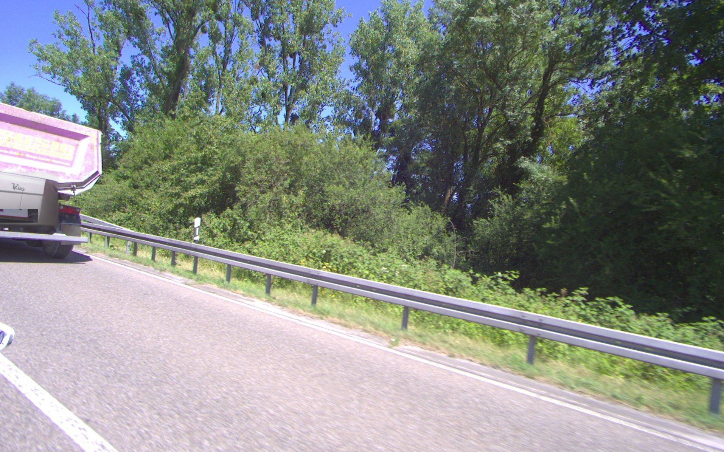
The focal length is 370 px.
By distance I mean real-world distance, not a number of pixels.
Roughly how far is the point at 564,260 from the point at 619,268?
1.41 meters

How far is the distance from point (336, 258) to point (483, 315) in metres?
5.92

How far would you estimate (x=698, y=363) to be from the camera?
4.32 meters

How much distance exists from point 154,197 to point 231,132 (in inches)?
204

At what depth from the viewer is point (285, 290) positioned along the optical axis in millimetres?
9885

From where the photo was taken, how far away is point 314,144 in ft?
49.5

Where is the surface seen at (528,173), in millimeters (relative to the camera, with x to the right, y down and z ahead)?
(10543, -3207, 23691)

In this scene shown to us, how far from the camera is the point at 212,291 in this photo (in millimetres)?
7838

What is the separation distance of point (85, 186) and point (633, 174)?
1431 cm

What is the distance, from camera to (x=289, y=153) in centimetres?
1512

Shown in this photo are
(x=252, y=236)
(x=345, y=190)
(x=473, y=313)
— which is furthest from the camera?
(x=345, y=190)

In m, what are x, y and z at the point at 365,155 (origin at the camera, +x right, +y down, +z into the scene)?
(0.15, -2.73, 15.17)

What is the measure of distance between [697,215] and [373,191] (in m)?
9.46

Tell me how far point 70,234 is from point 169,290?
3.17 m

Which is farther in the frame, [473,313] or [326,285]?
[326,285]

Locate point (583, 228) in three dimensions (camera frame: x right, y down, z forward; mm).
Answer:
(6408, 85, 10749)

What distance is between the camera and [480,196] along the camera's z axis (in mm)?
27061

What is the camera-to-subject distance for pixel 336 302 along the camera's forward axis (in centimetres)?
897

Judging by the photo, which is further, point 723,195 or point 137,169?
point 137,169

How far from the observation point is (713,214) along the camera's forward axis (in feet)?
27.4

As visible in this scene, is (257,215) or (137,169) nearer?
(257,215)

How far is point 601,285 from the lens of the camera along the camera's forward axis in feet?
34.9

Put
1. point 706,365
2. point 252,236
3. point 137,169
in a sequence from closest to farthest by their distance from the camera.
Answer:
1. point 706,365
2. point 252,236
3. point 137,169
